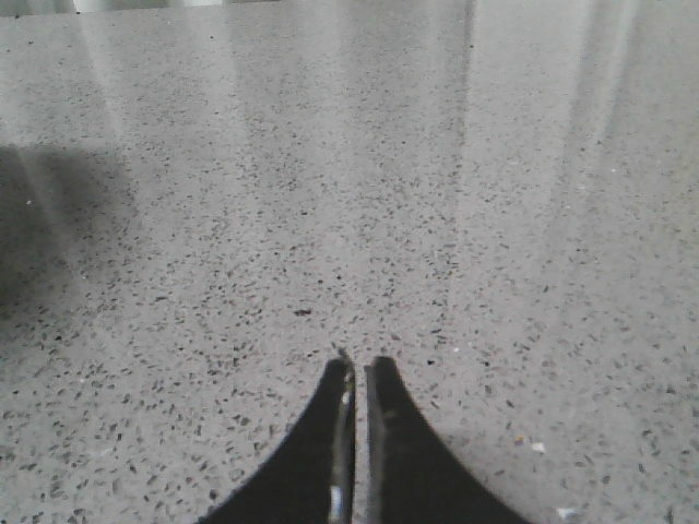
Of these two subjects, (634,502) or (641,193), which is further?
(641,193)

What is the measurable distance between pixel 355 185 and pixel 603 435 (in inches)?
6.21

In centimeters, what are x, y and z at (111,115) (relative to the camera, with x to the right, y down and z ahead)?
(-15.6, -8.7, 34.7)

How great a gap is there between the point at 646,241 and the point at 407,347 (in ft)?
0.37

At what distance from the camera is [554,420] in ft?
0.50

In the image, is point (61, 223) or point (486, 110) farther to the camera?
point (486, 110)

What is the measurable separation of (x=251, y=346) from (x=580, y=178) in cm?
17.8

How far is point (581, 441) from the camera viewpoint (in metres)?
0.15

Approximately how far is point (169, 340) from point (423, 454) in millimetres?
130

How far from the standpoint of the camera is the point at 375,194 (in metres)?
0.26

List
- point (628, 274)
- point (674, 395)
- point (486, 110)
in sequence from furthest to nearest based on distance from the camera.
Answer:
point (486, 110) > point (628, 274) > point (674, 395)

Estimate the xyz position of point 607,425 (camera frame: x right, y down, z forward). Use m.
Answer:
(0.071, 0.049, 0.151)

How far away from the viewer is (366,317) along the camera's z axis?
0.621 feet

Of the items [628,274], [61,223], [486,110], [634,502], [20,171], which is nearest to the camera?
[634,502]

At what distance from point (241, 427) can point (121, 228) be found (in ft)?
0.42

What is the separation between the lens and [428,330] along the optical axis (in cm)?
18.3

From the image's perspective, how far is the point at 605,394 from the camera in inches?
6.27

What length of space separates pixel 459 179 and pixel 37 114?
28.0 cm

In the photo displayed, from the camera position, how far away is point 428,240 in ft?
0.73

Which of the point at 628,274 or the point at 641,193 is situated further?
the point at 641,193

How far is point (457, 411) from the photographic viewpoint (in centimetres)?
15.7

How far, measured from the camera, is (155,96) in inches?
14.62

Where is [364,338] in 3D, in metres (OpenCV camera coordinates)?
(0.004, 0.030, 0.181)
